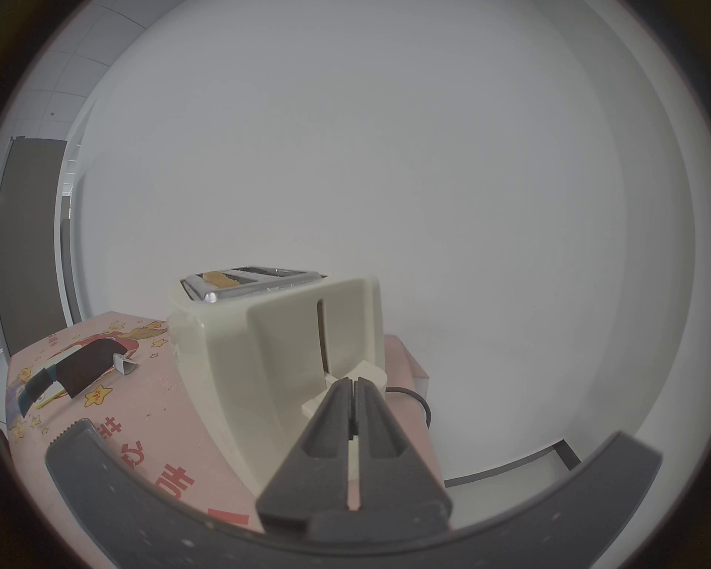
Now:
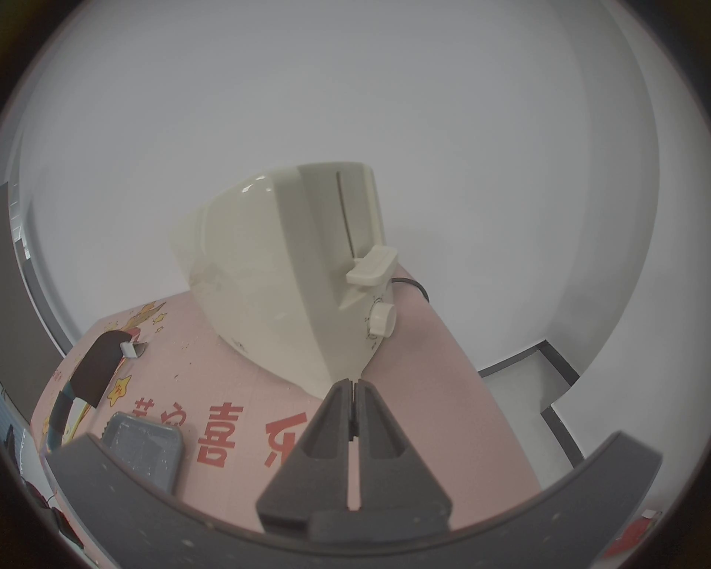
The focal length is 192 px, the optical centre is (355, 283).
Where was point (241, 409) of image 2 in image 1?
[192, 482]
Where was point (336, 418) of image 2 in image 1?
on the gripper
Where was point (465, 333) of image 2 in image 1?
[474, 433]
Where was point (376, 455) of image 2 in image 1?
on the gripper
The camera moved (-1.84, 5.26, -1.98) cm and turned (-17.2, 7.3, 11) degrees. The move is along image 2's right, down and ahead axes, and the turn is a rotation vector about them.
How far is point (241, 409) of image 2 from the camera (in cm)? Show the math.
In image 1: (192, 482)
Lens distortion: too large to triangulate
Depth by eye: about 13.0 cm
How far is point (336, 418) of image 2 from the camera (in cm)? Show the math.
In image 1: it moves with the camera, so can't triangulate
Depth by eye: about 6.1 cm
